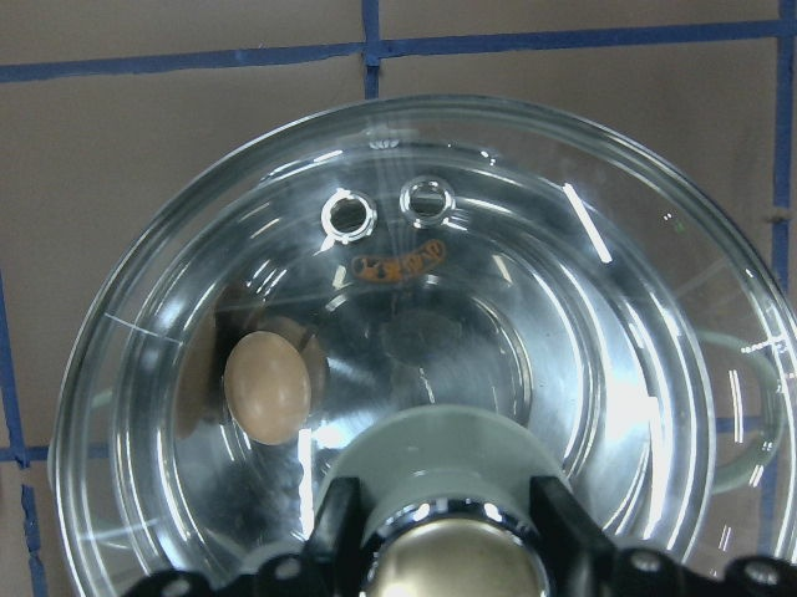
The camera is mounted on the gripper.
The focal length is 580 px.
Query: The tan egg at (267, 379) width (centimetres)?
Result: 3.8 centimetres.
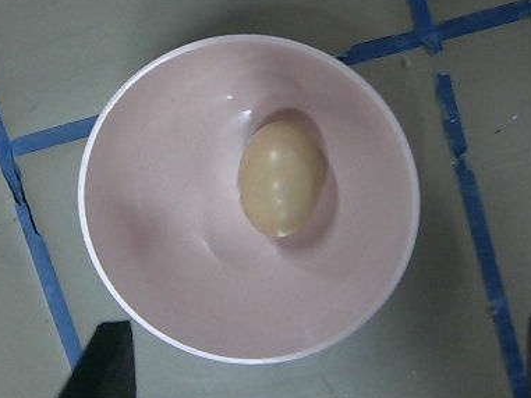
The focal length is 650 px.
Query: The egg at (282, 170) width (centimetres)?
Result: 4.1 centimetres.
